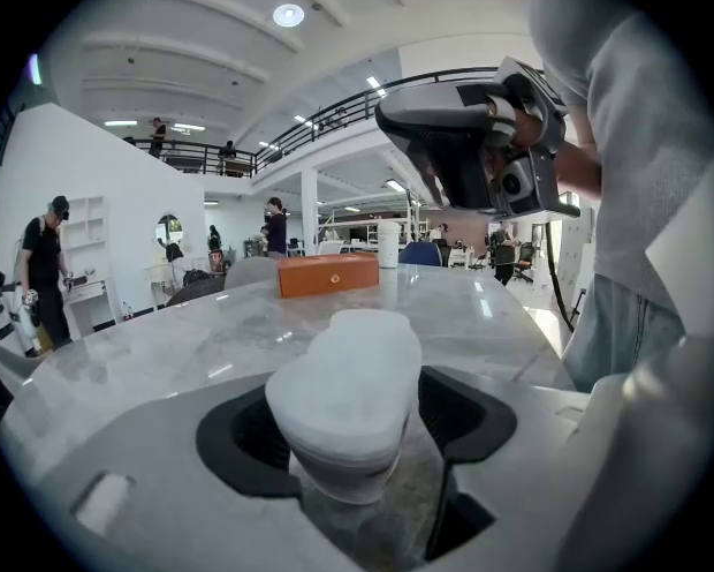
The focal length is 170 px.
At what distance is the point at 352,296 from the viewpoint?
377 mm

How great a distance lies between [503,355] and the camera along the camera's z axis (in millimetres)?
158

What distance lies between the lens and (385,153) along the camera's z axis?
275.2cm

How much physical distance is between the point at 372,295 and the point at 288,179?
4448 mm

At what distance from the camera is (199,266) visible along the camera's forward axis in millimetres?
2264

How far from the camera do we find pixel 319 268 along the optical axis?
0.381 m

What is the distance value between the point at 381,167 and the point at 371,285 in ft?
14.479

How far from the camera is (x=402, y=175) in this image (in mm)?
3797

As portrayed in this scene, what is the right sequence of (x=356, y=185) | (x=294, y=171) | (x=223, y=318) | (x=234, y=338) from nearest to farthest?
(x=234, y=338)
(x=223, y=318)
(x=294, y=171)
(x=356, y=185)

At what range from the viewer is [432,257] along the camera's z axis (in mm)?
1401

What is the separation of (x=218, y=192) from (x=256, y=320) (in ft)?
17.347

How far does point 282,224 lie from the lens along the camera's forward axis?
7.469ft

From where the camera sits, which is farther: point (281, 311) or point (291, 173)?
point (291, 173)

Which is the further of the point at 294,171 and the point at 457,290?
the point at 294,171

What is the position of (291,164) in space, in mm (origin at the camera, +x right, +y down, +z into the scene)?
(-1443, -2680, 3252)

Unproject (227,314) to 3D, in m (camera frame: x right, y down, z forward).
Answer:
(-0.250, 0.055, 0.291)

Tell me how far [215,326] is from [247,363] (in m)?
0.136

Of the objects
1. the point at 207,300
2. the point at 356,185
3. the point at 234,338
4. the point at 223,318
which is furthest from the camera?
the point at 356,185

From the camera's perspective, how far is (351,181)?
15.599 feet

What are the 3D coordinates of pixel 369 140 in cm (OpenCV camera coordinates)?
(18.9, -236.7, 232.8)

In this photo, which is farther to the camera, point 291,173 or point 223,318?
point 291,173

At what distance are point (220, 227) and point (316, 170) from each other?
11.818 feet

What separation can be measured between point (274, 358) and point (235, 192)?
556.6 cm
